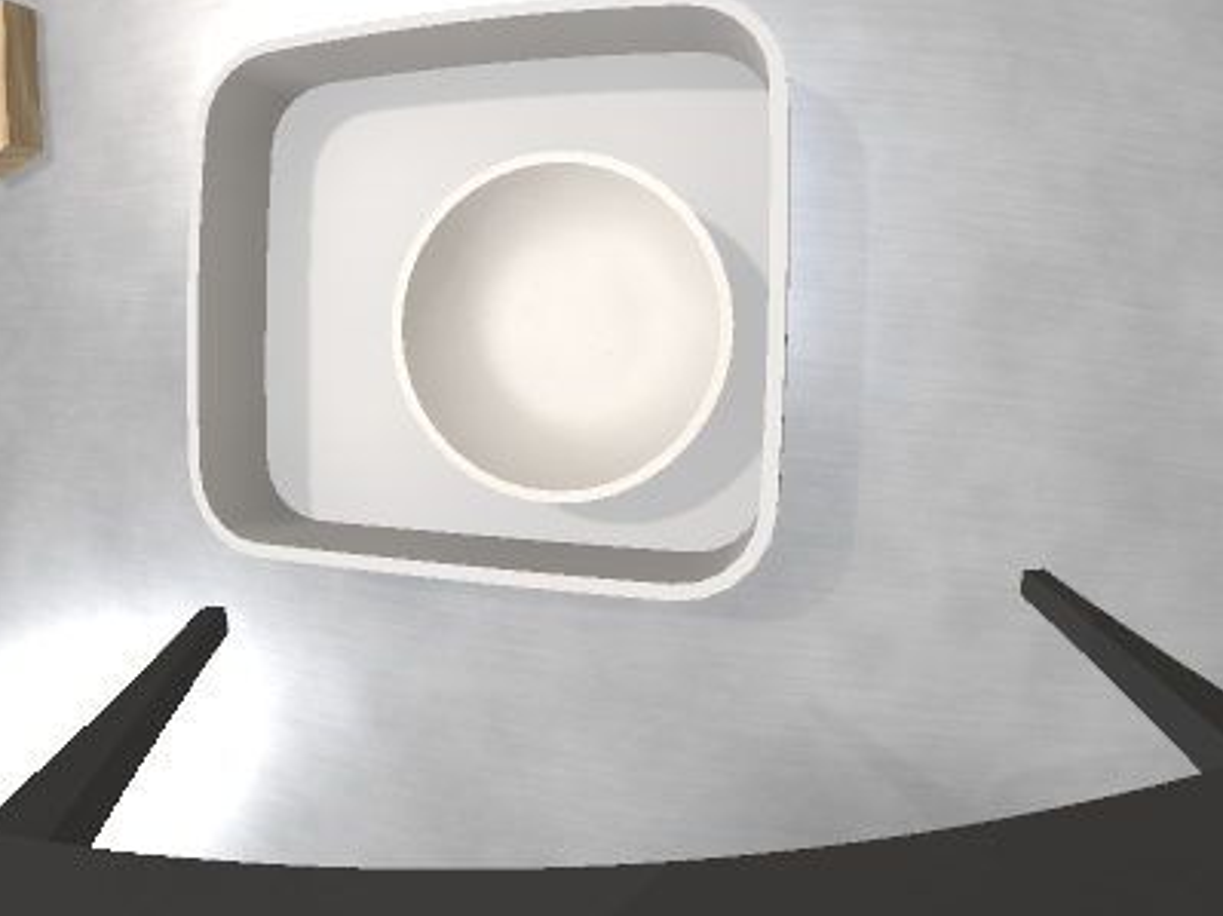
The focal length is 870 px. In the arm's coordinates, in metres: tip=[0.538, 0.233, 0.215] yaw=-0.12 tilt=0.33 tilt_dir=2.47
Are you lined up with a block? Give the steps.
Block: pixel (1, 90)
Going straight down, the gripper lands at: (724, 473)
Error right in the picture ~ -0.264 m
Error up in the picture ~ 0.154 m
Picture right, in the arm's axes = (cos(yaw), sin(yaw)) = (cos(-0.12), sin(-0.12)) = (0.993, -0.120)
Picture up, in the arm's axes = (-sin(yaw), cos(yaw)) = (0.120, 0.993)
Move = error right * picture right + error up * picture up = -0.264 * (0.993, -0.120) + 0.154 * (0.120, 0.993) = (-0.244, 0.185) m
Target = tip + move = (0.538, 0.233) + (-0.244, 0.185) = (0.294, 0.418) m
Length of the move = sqrt((-0.244)**2 + 0.185**2) = 0.306 m
Lined up (within 0.02 m)? 0.306 >= 0.02, so no
